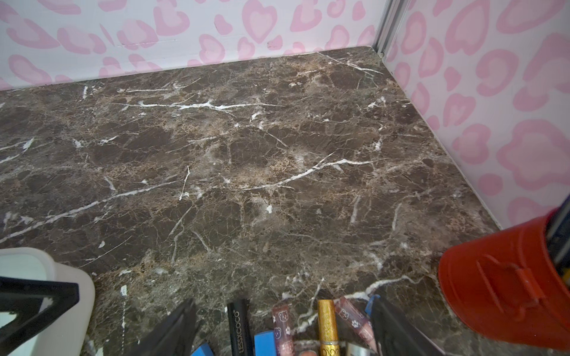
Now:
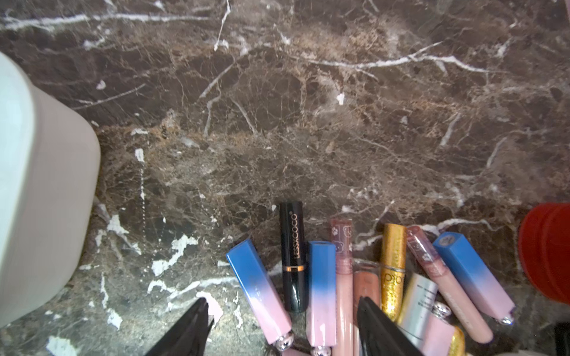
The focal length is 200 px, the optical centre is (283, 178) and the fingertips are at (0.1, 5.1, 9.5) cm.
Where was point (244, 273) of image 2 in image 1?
out of view
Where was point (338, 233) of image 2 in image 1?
[276, 320]
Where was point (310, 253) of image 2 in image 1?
[254, 345]
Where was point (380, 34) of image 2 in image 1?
[290, 159]
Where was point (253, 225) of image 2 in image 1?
[210, 330]
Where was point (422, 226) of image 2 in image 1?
[351, 295]
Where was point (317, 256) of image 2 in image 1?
[259, 346]
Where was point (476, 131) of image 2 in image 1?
[376, 205]
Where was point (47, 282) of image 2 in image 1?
out of view
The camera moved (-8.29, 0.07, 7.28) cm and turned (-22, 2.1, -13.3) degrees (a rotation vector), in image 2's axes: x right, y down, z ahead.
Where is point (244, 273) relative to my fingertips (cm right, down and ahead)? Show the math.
Match in image 1: out of view, so can't triangulate
Depth by eye ≈ 15.2 cm
Right of the camera ≈ -2.9 cm
Down from the camera ≈ 6.8 cm
From the fingertips = (right, down, depth) − fingertips = (-2.9, 6.8, 15.2) − (0.1, 5.1, 9.5) = (-3.0, 1.7, 5.7) cm
Between the fingers? no
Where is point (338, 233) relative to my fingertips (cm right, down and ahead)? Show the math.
Match in image 1: (276, 320)
Lens distortion: small
Corrected for the turn = (276, 320) rotated by (22, -2.1, 13.3) degrees = (251, 221)
Shift in x = 251 − 338 = -87 px
Pixels from centre = 251 − 283 = -32 px
Depth = (focal length × move right − pixels from centre × move ahead) ÷ shift = (200 × (-8.29) − (-32) × 7.28) ÷ (-87) = (-1658 − (-232.96)) ÷ (-87) = -1425.04 ÷ (-87) = 16.4 cm
Right of the camera ≈ 4.6 cm
Down from the camera ≈ 4.2 cm
From the fingertips = (right, down, depth) − fingertips = (4.6, 4.2, 16.4) − (0.1, 5.1, 9.5) = (4.5, -0.9, 6.9) cm
Between the fingers? no
